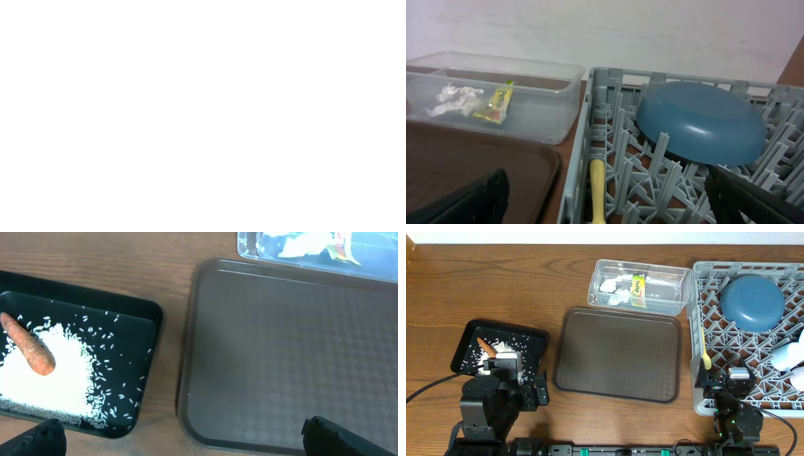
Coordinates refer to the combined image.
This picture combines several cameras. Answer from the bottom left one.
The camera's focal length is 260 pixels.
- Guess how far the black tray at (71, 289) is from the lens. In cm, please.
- Roughly 35.3cm.
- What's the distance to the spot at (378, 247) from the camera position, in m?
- Maybe 0.411m.
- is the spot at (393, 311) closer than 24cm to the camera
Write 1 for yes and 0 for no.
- 0
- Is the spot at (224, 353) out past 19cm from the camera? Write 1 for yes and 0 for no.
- 1
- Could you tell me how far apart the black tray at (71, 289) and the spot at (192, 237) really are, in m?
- Approximately 0.235m.
